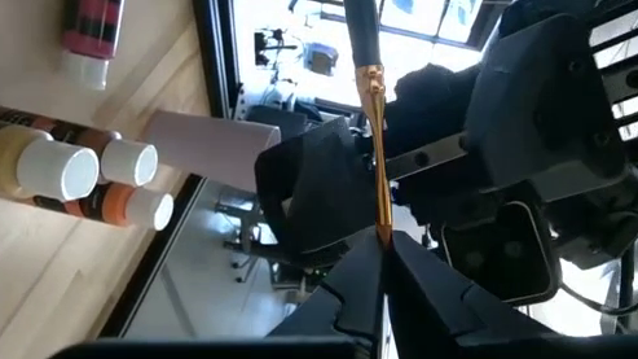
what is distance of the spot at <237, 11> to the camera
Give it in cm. The distance between the lens and the spot at <237, 11> is 61.2 centimetres.
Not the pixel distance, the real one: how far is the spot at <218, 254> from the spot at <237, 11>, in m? The direct distance between the spot at <218, 254> and the spot at <237, 11> works out to 3.193 metres.
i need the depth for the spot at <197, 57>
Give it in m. The distance between the lens and the spot at <197, 57> is 0.539 metres.
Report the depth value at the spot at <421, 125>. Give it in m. The spot at <421, 125> lies at roughly 0.181 metres from the camera.
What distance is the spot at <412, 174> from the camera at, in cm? In this image, the depth of the spot at <412, 174> is roughly 18.2 centimetres.
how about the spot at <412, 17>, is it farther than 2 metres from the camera yes
